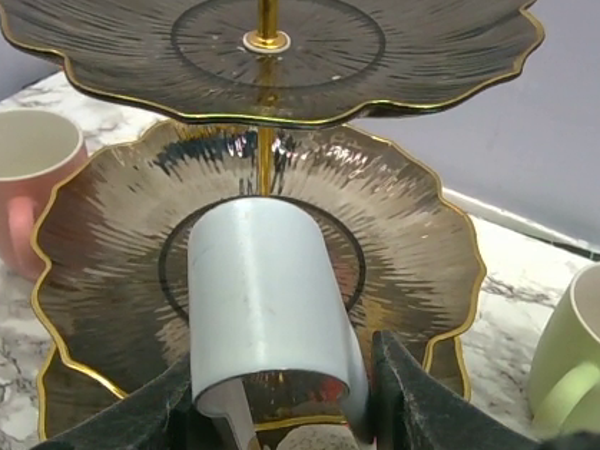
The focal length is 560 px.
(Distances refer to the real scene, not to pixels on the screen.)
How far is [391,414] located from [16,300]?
0.373m

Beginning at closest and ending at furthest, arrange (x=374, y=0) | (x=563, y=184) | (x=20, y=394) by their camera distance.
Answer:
(x=374, y=0), (x=20, y=394), (x=563, y=184)

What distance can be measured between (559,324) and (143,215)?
0.235m

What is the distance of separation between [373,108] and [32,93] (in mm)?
566

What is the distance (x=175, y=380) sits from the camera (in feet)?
0.351

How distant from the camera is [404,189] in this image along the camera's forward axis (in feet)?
0.980

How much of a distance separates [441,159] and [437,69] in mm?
385

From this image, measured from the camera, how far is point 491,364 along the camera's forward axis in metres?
0.385

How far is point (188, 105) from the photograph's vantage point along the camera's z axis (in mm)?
154

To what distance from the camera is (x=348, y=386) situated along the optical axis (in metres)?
0.105

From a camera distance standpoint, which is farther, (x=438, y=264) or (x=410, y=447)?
(x=438, y=264)

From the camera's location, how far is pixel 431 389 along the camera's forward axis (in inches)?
3.86

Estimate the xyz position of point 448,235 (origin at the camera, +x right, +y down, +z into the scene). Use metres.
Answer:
(0.073, 0.005, 0.272)

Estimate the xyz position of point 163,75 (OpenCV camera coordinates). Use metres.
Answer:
(-0.041, -0.045, 0.175)

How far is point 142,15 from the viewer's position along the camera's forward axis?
20.0 cm

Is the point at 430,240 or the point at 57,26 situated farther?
the point at 430,240

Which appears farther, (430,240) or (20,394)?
(20,394)

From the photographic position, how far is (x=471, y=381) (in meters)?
0.373

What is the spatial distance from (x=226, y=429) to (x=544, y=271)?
1.355 feet

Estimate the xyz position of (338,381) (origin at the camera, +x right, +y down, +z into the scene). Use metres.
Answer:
(0.007, 0.029, 0.102)

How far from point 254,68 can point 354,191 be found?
0.446ft

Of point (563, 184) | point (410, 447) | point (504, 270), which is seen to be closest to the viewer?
point (410, 447)

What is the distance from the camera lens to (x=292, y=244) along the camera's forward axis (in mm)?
116
